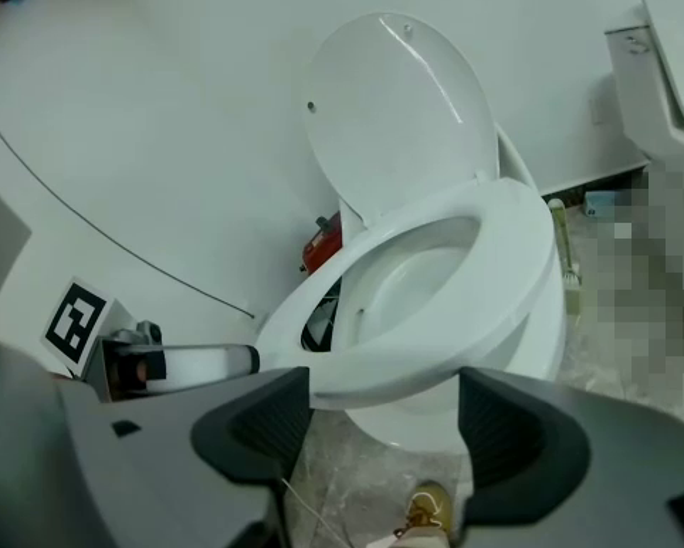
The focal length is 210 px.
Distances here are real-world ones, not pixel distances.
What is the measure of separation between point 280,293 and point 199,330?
0.339 m

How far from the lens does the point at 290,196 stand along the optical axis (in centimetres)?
101.8

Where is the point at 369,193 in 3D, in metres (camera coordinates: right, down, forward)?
(0.060, -0.184, 0.465)

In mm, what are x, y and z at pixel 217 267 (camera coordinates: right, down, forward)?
(-440, -20, 723)

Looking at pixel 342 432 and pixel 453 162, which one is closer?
pixel 453 162

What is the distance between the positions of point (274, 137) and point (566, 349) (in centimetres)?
126.7

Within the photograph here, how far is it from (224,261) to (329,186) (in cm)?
53.5

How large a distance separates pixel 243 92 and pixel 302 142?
342 millimetres

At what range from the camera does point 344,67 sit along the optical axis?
319 mm

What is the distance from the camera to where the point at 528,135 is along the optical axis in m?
0.449

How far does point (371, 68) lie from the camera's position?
0.300m

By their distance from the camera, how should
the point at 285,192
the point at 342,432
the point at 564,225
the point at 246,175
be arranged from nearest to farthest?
1. the point at 564,225
2. the point at 342,432
3. the point at 246,175
4. the point at 285,192

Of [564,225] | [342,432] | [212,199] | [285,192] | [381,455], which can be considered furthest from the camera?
[285,192]

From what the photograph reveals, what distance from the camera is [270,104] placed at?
708 millimetres

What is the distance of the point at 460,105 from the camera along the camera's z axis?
0.263m

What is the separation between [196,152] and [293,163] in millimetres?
404

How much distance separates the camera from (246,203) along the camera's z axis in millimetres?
843

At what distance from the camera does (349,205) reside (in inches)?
19.72

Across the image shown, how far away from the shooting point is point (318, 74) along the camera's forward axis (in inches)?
13.62

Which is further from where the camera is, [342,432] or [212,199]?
[212,199]

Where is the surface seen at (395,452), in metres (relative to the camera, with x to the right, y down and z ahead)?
(0.133, 0.516, 0.502)

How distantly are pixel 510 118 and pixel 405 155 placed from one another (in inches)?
18.29

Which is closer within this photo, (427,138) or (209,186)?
(427,138)
